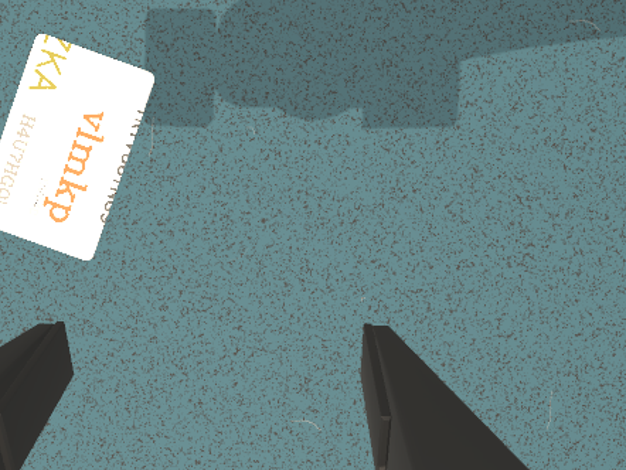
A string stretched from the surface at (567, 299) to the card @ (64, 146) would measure 227 millimeters.
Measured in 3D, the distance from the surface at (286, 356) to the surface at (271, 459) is 46 millimeters.
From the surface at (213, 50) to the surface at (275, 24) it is 29 millimeters.
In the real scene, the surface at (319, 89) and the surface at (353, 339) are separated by 109 millimeters, point to point.
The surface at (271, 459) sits 251 millimeters from the camera.
